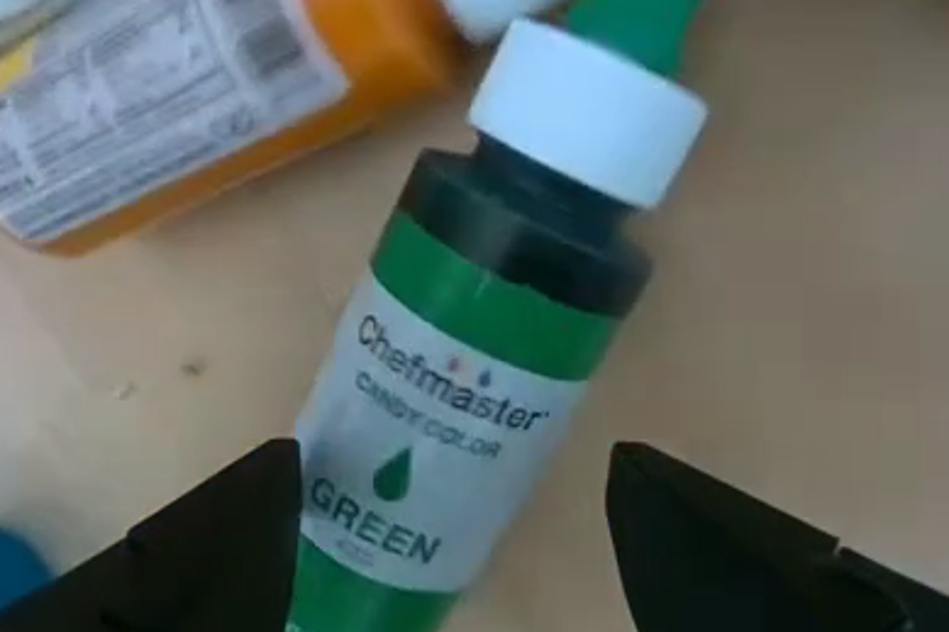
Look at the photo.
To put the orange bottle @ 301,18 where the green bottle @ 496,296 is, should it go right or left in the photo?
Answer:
right
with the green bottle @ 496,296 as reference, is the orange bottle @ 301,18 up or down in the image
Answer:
up
